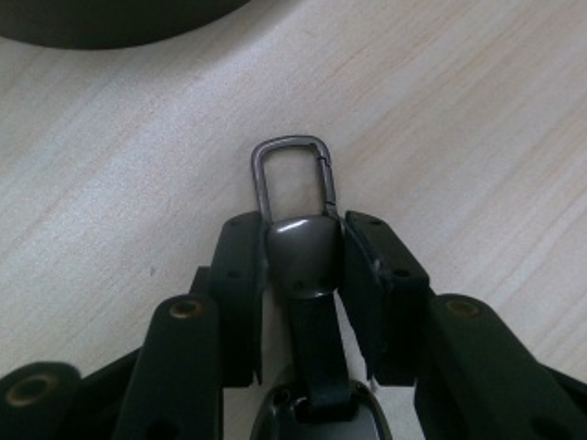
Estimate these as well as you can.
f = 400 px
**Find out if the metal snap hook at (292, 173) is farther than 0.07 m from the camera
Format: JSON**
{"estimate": true}

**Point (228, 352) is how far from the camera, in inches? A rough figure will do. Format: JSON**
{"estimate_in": 3}

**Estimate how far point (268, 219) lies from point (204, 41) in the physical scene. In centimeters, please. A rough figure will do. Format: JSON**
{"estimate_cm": 5}

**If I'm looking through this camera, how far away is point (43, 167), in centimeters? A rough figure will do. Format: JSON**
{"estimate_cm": 10}

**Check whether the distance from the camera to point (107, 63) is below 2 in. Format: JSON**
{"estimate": false}

